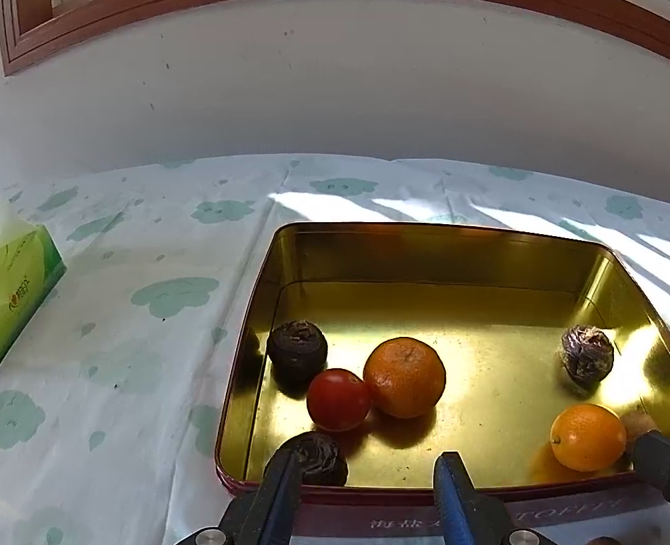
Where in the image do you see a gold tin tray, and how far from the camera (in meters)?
[450, 263], 0.276 meters

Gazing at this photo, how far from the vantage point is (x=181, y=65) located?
558 mm

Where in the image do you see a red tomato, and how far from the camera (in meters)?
(338,400), 0.183 meters

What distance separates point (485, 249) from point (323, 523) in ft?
0.66

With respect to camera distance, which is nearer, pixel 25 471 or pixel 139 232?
pixel 25 471

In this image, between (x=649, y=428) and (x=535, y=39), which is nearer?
(x=649, y=428)

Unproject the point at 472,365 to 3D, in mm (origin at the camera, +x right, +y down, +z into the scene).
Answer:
(81, 54, 228)

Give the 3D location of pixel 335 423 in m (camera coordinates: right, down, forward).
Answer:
(0.000, 0.071, 0.184)

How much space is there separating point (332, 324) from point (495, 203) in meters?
0.24

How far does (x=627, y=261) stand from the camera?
1.069 feet

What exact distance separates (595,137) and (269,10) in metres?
0.52

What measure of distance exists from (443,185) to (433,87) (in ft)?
0.70

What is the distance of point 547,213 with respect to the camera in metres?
0.39

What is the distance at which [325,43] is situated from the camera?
1.727 feet

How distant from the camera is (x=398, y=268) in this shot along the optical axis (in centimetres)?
28.2

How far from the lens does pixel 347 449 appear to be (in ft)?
0.61

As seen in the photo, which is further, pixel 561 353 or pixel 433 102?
pixel 433 102

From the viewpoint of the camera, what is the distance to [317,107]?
1.909ft

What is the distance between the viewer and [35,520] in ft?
0.48
